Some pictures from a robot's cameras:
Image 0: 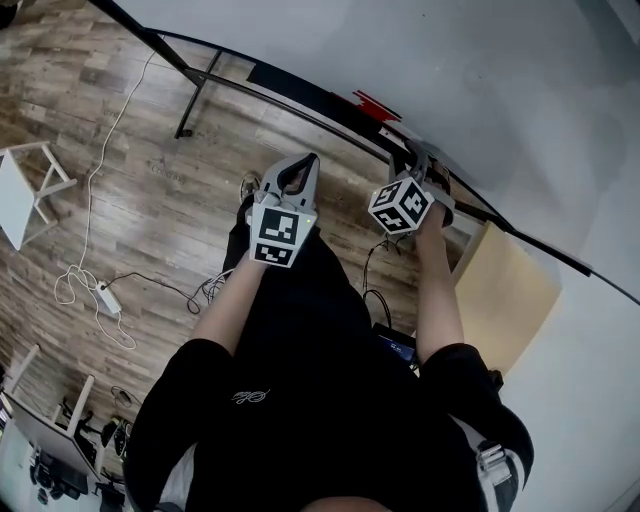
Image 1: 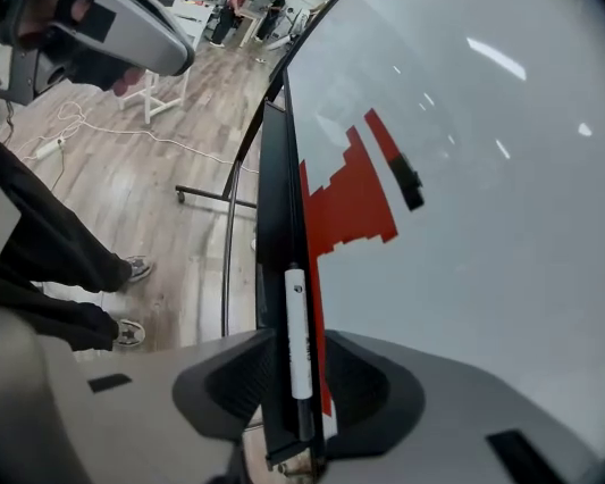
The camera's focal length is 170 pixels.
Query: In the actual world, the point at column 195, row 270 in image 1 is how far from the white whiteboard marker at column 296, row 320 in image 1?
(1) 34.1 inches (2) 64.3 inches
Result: (1) 34.1 inches
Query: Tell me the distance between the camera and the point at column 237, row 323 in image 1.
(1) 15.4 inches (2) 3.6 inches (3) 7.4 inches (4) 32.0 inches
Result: (4) 32.0 inches
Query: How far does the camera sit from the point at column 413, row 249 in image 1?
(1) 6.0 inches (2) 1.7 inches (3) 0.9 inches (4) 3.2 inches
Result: (4) 3.2 inches
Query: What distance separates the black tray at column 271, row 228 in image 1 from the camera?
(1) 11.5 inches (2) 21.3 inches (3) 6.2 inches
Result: (3) 6.2 inches
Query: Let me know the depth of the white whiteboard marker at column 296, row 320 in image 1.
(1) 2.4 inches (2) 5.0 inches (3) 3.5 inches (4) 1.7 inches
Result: (2) 5.0 inches
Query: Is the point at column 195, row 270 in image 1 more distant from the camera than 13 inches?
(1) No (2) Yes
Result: (2) Yes
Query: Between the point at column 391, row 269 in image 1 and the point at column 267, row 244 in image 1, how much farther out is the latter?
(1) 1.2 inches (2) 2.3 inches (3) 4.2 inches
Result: (2) 2.3 inches
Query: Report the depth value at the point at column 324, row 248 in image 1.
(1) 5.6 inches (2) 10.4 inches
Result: (1) 5.6 inches
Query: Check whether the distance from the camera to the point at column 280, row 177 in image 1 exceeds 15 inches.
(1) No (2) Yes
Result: (1) No
